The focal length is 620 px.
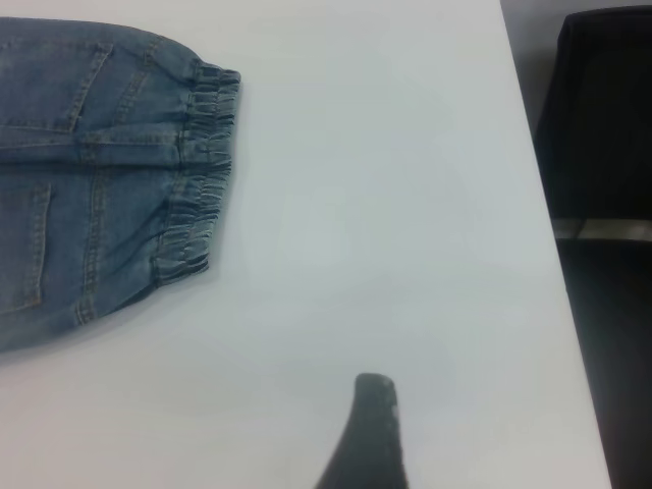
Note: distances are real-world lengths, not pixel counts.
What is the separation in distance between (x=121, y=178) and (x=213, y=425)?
0.715 ft

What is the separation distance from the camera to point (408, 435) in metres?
0.381

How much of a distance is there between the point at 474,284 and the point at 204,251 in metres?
0.197

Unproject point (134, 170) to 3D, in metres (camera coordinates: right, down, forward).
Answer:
(-0.149, -0.063, 0.498)

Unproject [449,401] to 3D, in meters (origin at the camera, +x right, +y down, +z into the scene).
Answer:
(0.081, 0.097, 0.392)

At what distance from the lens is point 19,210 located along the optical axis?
0.477m

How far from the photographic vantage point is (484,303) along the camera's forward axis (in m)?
0.432

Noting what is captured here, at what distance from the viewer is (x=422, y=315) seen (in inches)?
16.79

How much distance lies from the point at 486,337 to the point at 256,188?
8.20 inches

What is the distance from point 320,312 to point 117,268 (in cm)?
15.0

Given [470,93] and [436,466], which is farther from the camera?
[470,93]

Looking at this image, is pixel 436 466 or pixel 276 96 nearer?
pixel 436 466

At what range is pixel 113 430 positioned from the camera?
0.384 metres

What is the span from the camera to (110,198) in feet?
1.584

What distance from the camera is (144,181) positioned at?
19.35 inches

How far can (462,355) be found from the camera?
0.410 m

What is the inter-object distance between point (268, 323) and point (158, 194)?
145mm

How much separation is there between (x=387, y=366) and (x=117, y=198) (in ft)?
0.803

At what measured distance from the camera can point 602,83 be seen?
808 millimetres

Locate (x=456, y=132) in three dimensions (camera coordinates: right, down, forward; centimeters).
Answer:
(11.6, -9.8, 52.8)

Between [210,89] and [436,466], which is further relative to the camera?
[210,89]
